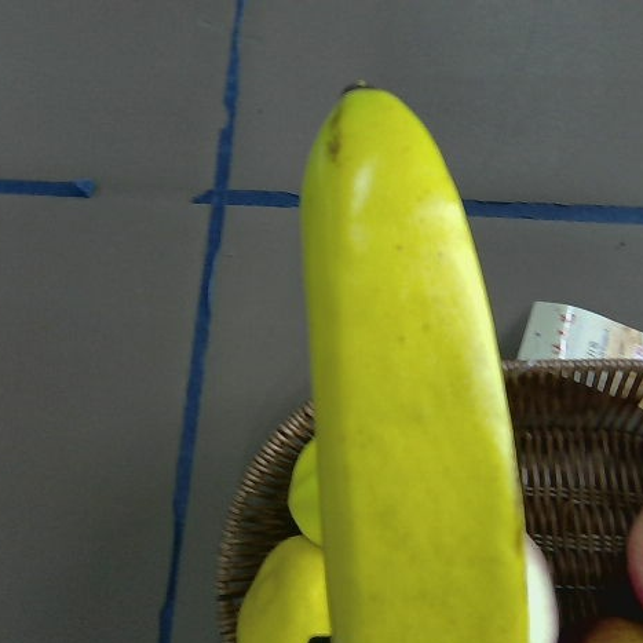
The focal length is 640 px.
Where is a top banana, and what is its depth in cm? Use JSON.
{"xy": [419, 478], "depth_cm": 9.3}
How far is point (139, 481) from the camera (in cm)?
39.3
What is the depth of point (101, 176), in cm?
42.3
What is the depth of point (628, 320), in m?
0.35
